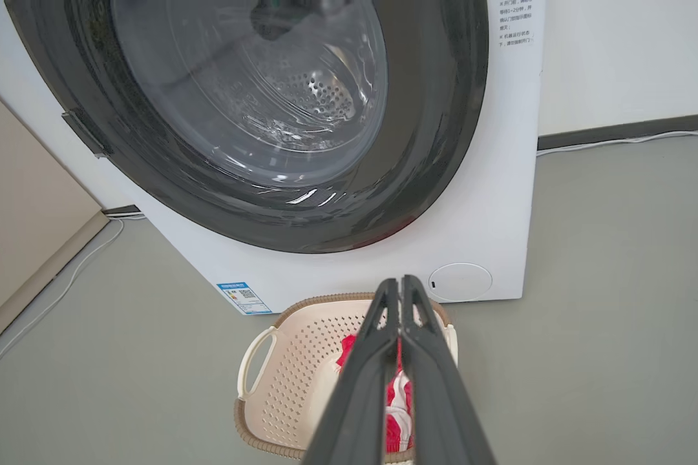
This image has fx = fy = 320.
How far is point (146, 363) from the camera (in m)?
0.77
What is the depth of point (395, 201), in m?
0.44
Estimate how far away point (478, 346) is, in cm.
59.1
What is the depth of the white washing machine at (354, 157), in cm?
43.0
